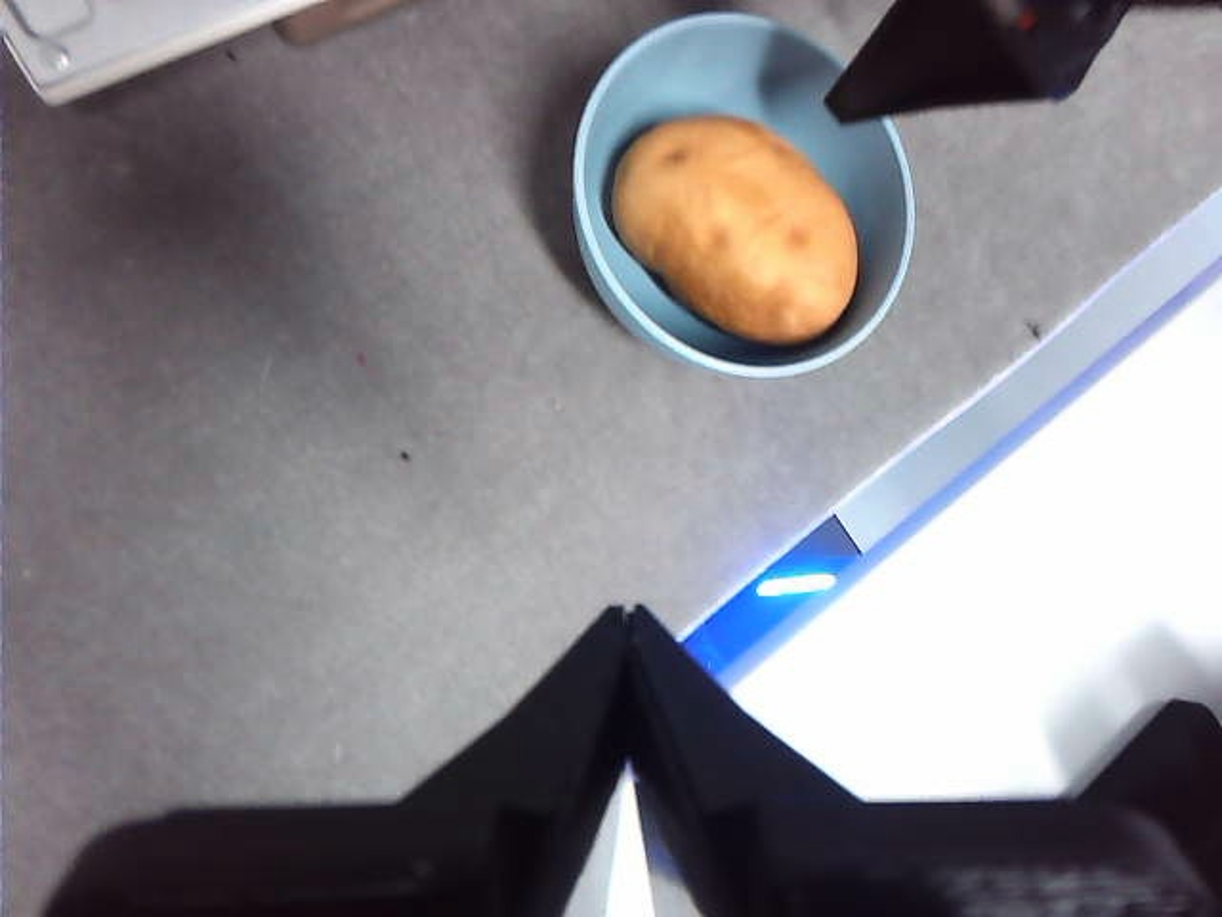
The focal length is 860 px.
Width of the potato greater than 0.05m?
Yes.
